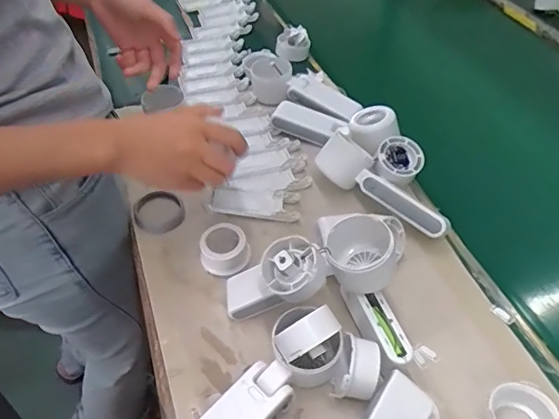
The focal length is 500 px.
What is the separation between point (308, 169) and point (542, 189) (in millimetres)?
651

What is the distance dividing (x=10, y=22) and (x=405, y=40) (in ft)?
3.695

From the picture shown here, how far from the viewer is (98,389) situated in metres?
0.815

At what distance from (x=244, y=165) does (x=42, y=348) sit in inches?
34.51

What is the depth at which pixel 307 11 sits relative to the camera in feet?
5.001

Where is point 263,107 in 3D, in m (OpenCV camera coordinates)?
(-0.024, -0.146, 0.714)

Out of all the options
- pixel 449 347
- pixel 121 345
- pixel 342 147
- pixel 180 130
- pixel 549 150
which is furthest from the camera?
pixel 549 150

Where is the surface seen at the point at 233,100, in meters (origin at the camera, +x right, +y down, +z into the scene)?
(-0.068, -0.160, 0.721)

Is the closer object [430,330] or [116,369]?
[430,330]

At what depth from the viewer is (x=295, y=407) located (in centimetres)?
42.8

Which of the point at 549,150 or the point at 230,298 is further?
the point at 549,150

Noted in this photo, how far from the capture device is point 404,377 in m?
0.419

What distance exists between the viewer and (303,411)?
0.429 metres

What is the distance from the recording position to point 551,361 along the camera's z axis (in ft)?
1.543

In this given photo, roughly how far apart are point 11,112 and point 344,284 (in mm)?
334

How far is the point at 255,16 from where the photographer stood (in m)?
0.894

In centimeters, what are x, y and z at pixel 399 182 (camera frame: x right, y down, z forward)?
(14.0, -3.2, 59.5)

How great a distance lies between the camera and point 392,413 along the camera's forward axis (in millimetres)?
387

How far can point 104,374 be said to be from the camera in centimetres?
77.2

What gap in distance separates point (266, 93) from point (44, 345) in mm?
904

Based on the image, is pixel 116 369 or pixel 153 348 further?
pixel 116 369

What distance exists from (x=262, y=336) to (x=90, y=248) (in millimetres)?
203

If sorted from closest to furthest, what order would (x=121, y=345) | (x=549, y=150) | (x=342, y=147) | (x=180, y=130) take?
(x=180, y=130) → (x=342, y=147) → (x=121, y=345) → (x=549, y=150)
